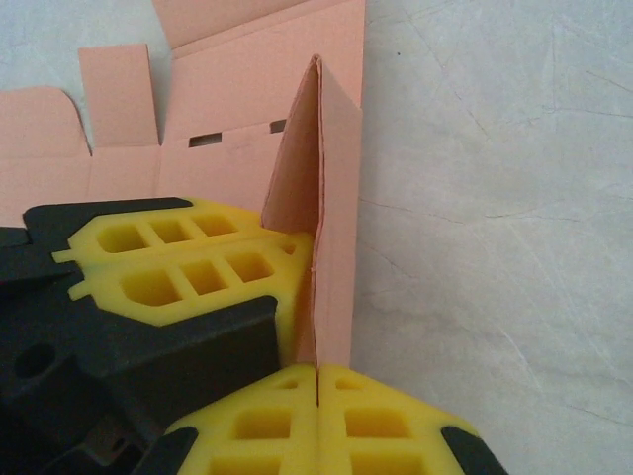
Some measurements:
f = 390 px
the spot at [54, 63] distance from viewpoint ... 8.0 in
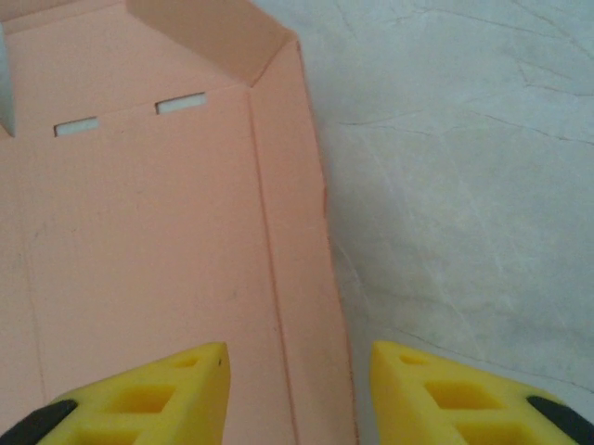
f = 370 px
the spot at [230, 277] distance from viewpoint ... 5.2 in
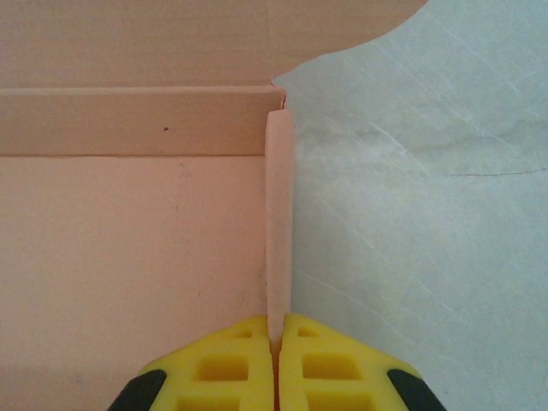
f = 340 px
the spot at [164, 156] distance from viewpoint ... 5.1 in
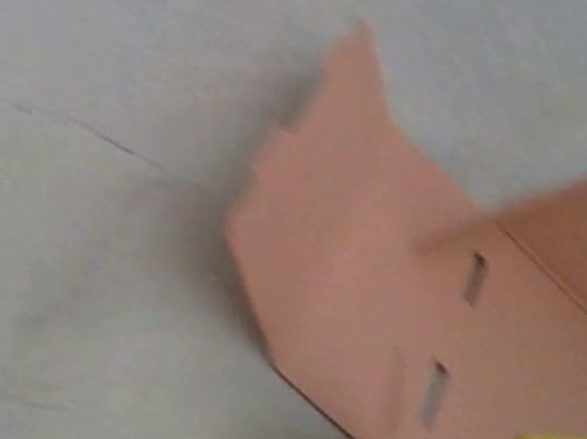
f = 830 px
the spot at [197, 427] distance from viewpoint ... 7.3 in
